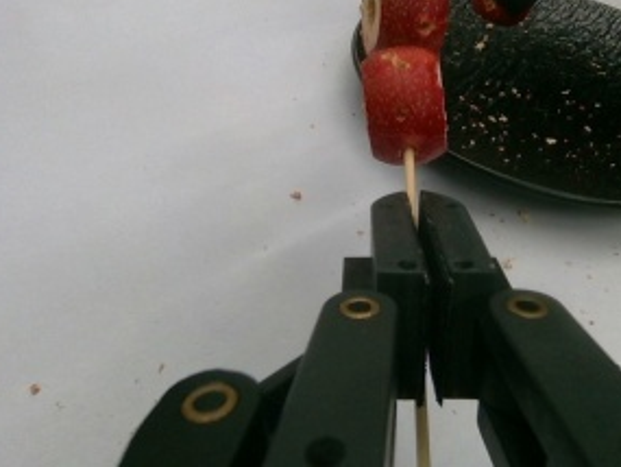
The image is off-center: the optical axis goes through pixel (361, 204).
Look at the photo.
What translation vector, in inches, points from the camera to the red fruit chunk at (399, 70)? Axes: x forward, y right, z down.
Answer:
(4.0, 0.3, -1.1)
